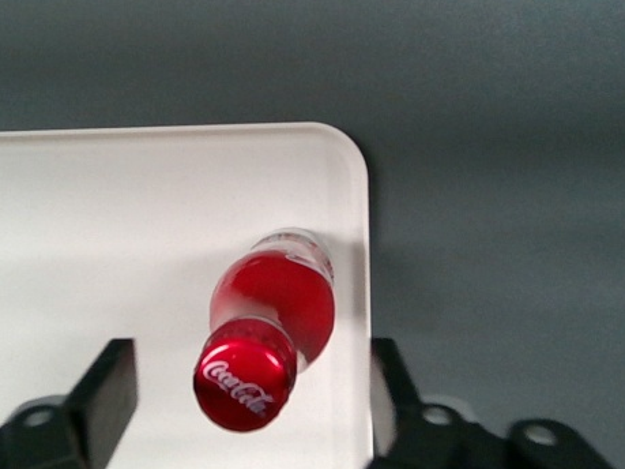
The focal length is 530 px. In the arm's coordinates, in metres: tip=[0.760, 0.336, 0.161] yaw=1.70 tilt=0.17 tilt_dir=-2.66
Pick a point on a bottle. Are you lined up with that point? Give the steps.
Bottle: at (259, 344)
Going straight down, the gripper lands at: (245, 358)
Offset right in the image ≈ 0.006 m
Offset up in the image ≈ 0.007 m
Image right, in the arm's axes = (cos(yaw), sin(yaw)) = (cos(1.70), sin(1.70)) = (-0.129, 0.992)
Image up, in the arm's axes = (-sin(yaw), cos(yaw)) = (-0.992, -0.129)
Move = offset right * image right + offset up * image up = 0.006 * (-0.129, 0.992) + 0.007 * (-0.992, -0.129) = (-0.008, 0.005) m
Target = tip + move = (0.760, 0.336) + (-0.008, 0.005) = (0.752, 0.341) m
Distance to move = sqrt((-0.008)^2 + 0.005^2) = 0.009 m
Lined up (within 0.02 m)? 0.009 < 0.02, so yes
